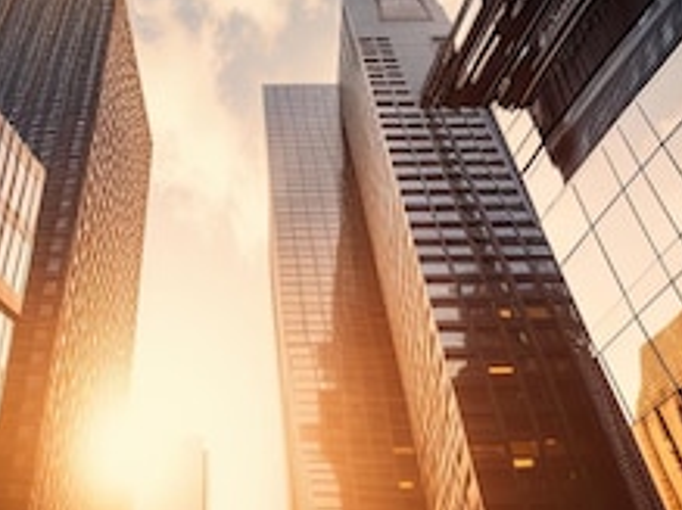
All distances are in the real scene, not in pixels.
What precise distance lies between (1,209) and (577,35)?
24.9 metres

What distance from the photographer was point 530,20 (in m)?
27.2

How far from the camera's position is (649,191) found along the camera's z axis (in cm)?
2016

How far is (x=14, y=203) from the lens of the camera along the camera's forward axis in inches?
1247

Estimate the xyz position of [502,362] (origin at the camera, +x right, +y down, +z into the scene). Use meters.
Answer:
(13.61, 9.71, 68.26)

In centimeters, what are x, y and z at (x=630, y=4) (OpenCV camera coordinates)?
(835, -772, 2276)

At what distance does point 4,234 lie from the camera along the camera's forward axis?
3001 centimetres

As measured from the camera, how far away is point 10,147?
32.1 meters

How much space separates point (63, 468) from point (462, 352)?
41.3 m

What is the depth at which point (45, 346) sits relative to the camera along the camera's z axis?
63.0 meters

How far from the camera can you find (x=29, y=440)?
5809 cm

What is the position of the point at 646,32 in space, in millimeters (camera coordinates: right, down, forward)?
(8241, -6430, 21412)

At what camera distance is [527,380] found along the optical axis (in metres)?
67.5

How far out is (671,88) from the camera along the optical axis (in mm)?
19539
